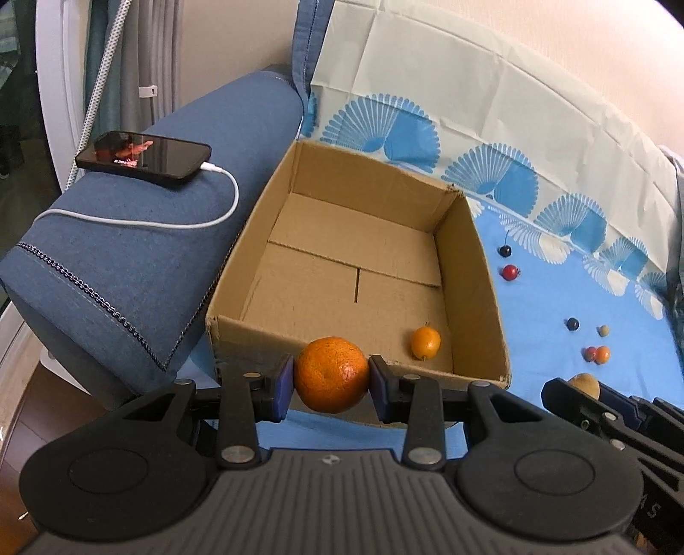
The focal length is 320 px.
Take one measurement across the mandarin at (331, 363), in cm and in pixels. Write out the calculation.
Physical span ≈ 3.5 cm
Edges: (331, 336), (331, 413)
Span in the image = 413 - 336 = 77 px
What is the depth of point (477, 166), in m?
0.661
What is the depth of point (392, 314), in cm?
41.3
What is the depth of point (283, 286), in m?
0.396
